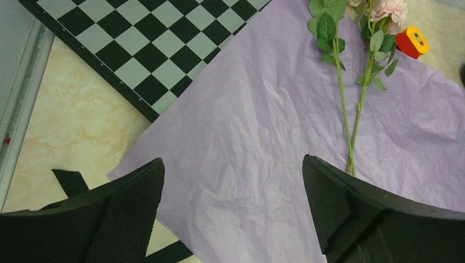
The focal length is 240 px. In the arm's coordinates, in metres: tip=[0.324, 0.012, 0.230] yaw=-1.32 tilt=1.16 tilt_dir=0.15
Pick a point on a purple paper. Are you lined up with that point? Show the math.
Purple paper: at (254, 117)
Where the gripper would land if lowered vertically: (204, 182)
Error right in the picture ≈ 0.071 m
Error up in the picture ≈ 0.099 m
Picture right, in the arm's axes = (cos(yaw), sin(yaw)) = (cos(-1.32), sin(-1.32)) = (0.248, -0.969)
Picture up, in the arm's axes = (-sin(yaw), cos(yaw)) = (0.969, 0.248)
Move = error right × picture right + error up × picture up = 0.071 × (0.248, -0.969) + 0.099 × (0.969, 0.248) = (0.114, -0.044) m
Goal = tip + move = (0.324, 0.012) + (0.114, -0.044) = (0.438, -0.032) m
Length of the move = √(0.114² + (-0.044)²) = 0.122 m
Lined up (within 0.02 m)? 0.122 ≥ 0.02, so no
